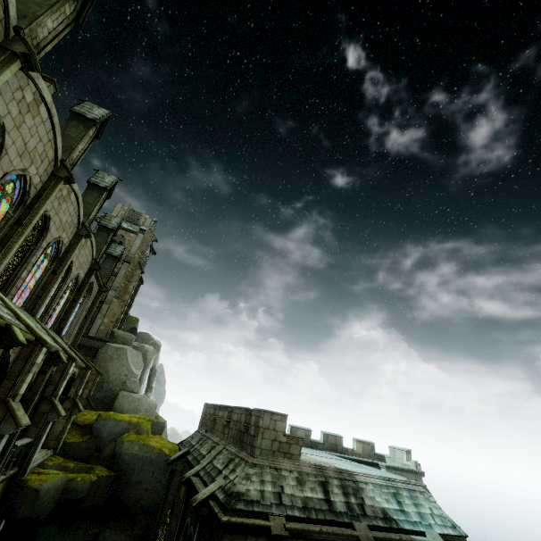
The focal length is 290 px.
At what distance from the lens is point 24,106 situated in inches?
421

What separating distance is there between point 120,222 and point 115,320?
12225 mm

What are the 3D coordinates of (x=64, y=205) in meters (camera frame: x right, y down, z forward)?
(-11.79, -3.71, 16.33)

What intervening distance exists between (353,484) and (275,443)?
13.5 feet

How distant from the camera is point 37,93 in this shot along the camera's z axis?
11133mm

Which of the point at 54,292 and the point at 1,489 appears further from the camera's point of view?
the point at 54,292

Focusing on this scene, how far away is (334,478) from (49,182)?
63.2ft

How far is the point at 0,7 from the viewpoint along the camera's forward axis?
8.42m

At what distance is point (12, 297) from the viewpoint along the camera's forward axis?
1437cm

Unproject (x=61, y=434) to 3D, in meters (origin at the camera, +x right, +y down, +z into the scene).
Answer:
(-14.25, 11.12, 19.39)

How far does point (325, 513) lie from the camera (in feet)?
37.6

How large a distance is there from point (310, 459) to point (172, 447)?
12.5m

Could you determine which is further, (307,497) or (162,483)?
(162,483)

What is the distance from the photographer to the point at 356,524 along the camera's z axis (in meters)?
11.6

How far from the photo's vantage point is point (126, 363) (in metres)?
29.3

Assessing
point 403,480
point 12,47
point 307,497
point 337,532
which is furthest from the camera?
point 403,480

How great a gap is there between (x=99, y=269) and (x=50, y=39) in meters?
17.6

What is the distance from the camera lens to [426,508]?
13726mm

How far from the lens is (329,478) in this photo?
42.3 feet

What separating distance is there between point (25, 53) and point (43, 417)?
16.2 m

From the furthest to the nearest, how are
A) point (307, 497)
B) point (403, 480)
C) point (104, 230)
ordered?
point (104, 230) > point (403, 480) > point (307, 497)

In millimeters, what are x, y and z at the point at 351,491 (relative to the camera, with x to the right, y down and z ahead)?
(3606, 9904, 12822)
